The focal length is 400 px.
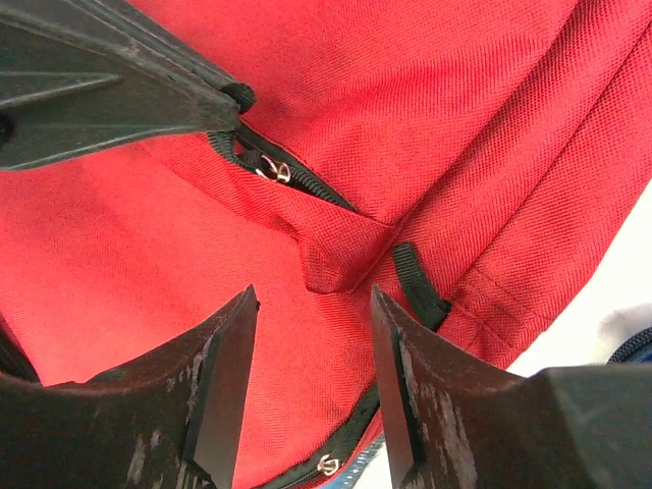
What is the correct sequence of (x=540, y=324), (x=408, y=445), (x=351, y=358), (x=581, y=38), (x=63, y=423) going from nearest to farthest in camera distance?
(x=63, y=423), (x=408, y=445), (x=581, y=38), (x=540, y=324), (x=351, y=358)

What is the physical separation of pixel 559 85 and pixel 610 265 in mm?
91

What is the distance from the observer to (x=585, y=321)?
0.608 ft

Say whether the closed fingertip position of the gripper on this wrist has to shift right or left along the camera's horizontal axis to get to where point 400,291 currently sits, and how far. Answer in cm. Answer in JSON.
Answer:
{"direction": "right", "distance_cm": 3.6}

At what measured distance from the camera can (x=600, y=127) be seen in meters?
0.132

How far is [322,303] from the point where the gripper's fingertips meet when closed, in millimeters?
34

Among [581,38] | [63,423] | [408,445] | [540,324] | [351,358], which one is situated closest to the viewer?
[63,423]

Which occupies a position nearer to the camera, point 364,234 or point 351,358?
point 364,234

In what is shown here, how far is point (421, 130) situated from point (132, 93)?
0.309 feet

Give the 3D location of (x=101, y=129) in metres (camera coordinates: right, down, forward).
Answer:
(-0.073, -0.037, 0.127)

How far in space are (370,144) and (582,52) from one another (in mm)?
75

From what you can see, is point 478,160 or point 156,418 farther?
point 478,160

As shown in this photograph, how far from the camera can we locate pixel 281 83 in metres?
0.166

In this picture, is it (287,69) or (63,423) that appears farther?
(287,69)

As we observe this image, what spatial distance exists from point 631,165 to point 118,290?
0.751 ft

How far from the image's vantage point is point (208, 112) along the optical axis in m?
0.126

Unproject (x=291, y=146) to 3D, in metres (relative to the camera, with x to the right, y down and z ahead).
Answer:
(-0.014, -0.039, 0.157)

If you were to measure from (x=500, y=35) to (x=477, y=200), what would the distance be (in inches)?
2.18

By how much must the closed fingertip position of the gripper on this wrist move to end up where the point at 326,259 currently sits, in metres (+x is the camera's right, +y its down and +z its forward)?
(0.005, -0.015, 0.007)

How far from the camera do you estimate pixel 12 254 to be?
0.208 meters

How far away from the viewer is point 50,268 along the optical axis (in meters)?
0.209

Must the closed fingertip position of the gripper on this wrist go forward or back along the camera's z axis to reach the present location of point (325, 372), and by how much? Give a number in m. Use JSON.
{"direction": "forward", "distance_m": 0.036}

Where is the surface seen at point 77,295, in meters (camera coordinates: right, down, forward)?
(-0.133, 0.026, 0.210)

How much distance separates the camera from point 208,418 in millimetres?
89

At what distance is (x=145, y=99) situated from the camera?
118mm

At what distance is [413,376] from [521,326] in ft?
0.310

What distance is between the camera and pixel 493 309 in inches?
6.16
